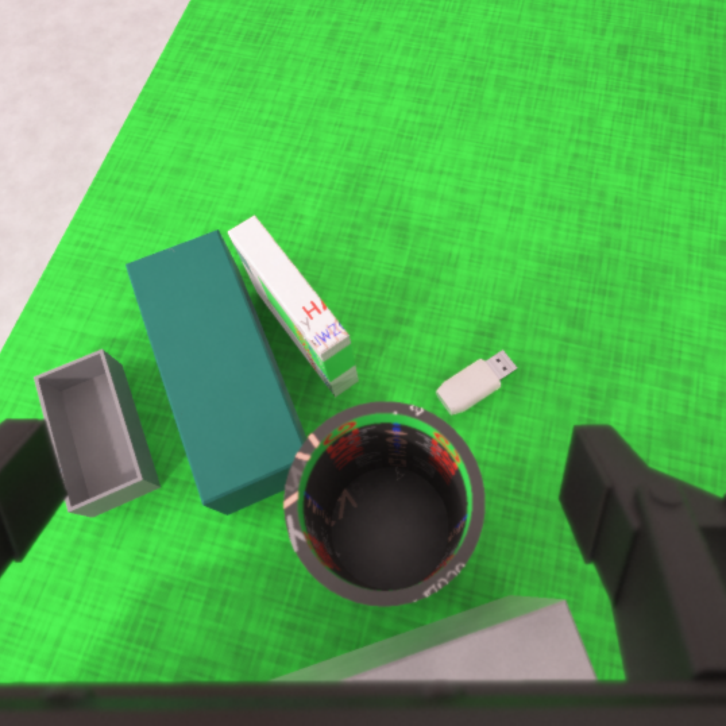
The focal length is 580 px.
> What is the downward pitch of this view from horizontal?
Approximately 69 deg
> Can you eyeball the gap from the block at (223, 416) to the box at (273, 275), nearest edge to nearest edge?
Approximately 0.2 inches
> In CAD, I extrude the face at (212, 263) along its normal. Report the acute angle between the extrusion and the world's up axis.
Approximately 0 deg
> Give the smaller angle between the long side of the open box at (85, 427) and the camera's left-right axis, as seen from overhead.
Approximately 66 deg
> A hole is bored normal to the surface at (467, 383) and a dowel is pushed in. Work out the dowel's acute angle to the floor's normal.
Approximately 0 deg
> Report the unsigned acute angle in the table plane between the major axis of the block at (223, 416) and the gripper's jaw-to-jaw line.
Approximately 66 deg
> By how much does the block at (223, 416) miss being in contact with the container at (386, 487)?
Approximately 0.4 inches
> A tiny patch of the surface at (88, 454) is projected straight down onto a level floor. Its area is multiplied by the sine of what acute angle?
Approximately 90 deg
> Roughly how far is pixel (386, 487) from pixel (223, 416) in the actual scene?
Approximately 3.2 inches
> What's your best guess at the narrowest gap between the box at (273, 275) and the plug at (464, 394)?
Approximately 1.5 inches
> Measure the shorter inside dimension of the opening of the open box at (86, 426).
Approximately 1.2 inches
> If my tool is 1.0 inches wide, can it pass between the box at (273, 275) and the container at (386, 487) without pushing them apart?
Yes
